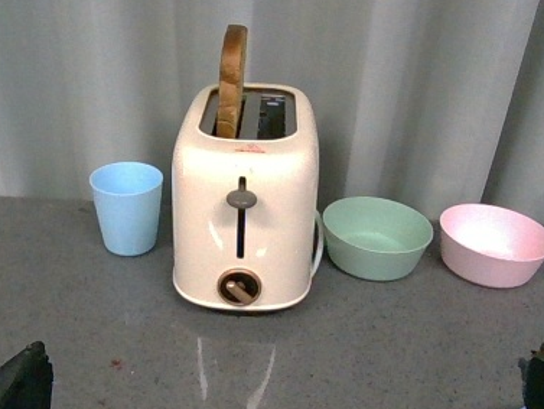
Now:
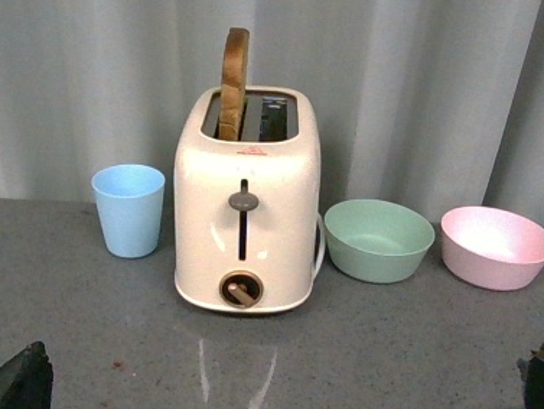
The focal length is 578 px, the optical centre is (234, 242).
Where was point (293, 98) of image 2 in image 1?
[291, 96]
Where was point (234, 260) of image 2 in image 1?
[232, 258]
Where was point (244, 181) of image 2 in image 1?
[242, 178]
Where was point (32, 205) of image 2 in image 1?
[30, 203]
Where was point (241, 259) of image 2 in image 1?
[239, 257]
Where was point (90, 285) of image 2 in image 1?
[88, 283]
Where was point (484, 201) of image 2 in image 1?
[482, 199]
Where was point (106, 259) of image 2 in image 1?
[104, 257]
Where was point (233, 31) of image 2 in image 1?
[230, 28]
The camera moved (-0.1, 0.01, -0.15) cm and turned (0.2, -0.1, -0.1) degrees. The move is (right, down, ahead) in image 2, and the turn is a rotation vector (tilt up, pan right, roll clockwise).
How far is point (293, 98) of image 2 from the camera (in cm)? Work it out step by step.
Match in image 1: (291, 96)
Lens distortion: small
Corrected for the turn = (291, 96) rotated by (-0.2, 0.1, 0.1) degrees = (292, 98)
Disparity in x = 292 - 293 = -1 px, too small to triangulate
Depth: about 60.8 cm
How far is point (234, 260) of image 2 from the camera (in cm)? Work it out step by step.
Match in image 1: (232, 258)
Lens distortion: small
Corrected for the turn = (232, 258) rotated by (-0.2, 0.1, 0.1) degrees = (233, 260)
Disparity in x = 233 - 234 = -1 px, too small to triangulate
Depth: about 50.0 cm
